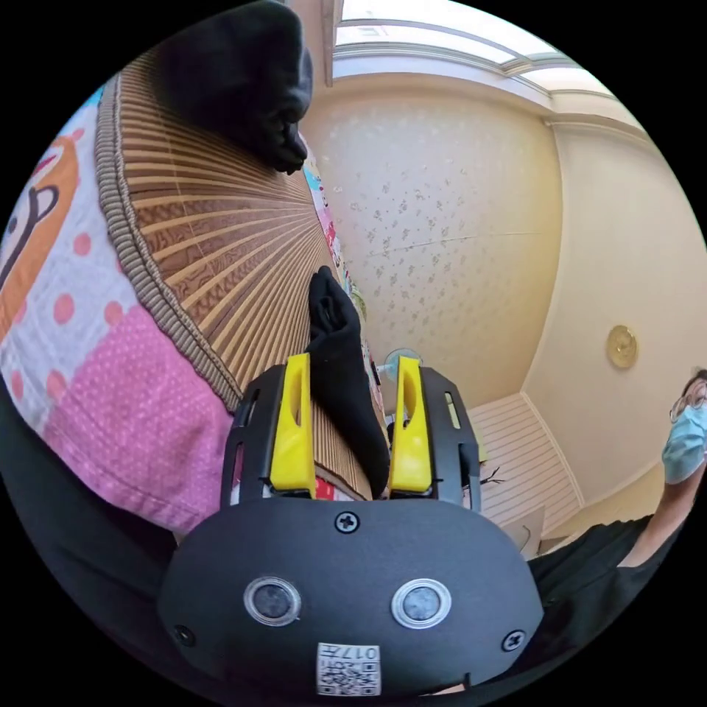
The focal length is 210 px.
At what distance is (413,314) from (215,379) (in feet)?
7.554

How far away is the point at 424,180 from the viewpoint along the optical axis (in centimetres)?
135.9

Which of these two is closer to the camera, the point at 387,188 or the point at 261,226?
the point at 261,226

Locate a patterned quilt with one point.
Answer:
[110,384]

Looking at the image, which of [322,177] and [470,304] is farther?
[470,304]

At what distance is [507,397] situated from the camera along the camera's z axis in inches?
131.95

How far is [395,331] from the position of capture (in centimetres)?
236.0

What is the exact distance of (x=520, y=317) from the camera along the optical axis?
2.243 meters

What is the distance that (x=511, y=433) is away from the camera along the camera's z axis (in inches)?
111.52

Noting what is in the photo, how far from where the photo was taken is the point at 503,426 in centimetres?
298.7

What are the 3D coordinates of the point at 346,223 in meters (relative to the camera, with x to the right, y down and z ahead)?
(-0.095, -1.209, 1.602)

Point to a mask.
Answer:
(684,435)

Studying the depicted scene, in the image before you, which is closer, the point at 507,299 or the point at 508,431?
the point at 507,299

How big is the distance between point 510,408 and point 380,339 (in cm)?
289.0

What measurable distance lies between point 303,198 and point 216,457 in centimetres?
74.9

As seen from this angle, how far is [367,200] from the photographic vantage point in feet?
4.861

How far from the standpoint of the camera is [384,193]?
1443 mm

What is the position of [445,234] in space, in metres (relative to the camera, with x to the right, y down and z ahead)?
(0.849, -1.211, 1.676)

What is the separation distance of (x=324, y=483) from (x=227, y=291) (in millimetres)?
224
